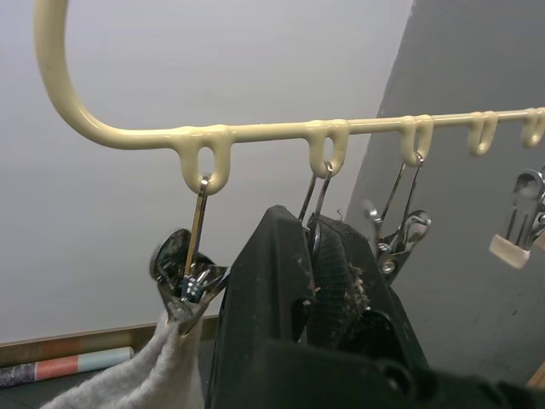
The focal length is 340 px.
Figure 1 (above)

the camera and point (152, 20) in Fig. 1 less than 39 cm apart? No
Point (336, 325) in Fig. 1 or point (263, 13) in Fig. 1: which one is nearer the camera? Point (336, 325) in Fig. 1
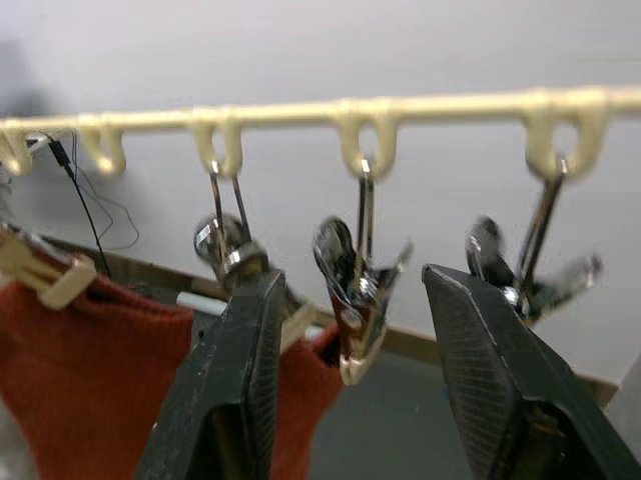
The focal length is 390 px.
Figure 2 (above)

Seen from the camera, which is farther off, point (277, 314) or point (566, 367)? Point (277, 314)
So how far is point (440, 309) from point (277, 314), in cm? 4.0 cm
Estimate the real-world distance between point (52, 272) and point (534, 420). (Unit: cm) 16.8 cm
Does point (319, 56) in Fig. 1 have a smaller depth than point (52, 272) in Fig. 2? No
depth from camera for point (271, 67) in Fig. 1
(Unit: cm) 69.7 cm
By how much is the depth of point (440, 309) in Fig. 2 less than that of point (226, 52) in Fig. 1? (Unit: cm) 55.3 cm
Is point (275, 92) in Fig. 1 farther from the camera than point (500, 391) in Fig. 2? Yes
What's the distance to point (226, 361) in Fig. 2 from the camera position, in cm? 6.6 cm
